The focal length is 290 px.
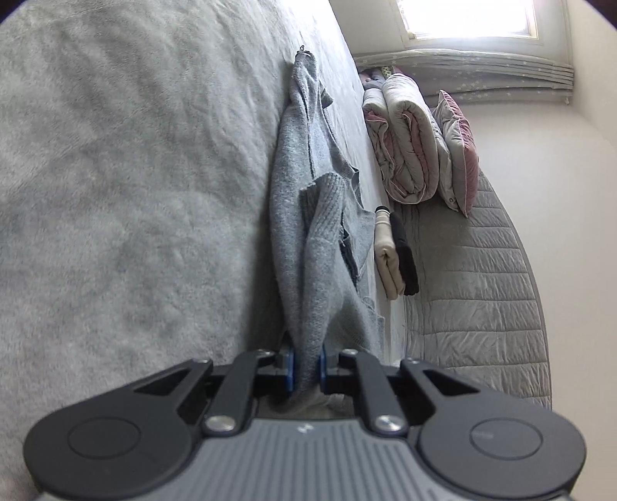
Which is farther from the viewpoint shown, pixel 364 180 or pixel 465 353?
pixel 465 353

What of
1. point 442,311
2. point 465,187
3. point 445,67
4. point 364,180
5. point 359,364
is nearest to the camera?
point 359,364

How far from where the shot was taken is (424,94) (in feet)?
6.573

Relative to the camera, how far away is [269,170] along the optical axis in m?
0.192

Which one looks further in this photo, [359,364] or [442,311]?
[442,311]

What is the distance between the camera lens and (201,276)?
0.401 feet

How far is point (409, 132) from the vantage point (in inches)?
39.05

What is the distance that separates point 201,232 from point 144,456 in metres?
0.099

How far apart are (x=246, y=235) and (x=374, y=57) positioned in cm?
239.4

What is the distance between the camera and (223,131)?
0.145m

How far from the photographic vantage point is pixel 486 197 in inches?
50.98

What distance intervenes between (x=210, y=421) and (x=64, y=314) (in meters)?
0.051

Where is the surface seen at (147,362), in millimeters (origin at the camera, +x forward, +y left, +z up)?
(88, 55, -33)

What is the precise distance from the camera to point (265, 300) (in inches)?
6.63

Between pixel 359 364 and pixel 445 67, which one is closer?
pixel 359 364

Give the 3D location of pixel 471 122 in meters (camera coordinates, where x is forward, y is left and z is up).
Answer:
(1.834, -1.372, 1.209)

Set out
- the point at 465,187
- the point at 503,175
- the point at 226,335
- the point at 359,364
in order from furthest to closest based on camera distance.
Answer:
the point at 503,175
the point at 465,187
the point at 226,335
the point at 359,364

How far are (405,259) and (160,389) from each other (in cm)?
65.3

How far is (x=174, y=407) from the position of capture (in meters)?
0.064

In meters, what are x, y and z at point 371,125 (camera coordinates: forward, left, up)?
(0.993, -0.262, 0.560)

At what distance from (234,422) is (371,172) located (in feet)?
2.855

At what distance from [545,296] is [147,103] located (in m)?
1.448

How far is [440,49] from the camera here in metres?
1.579
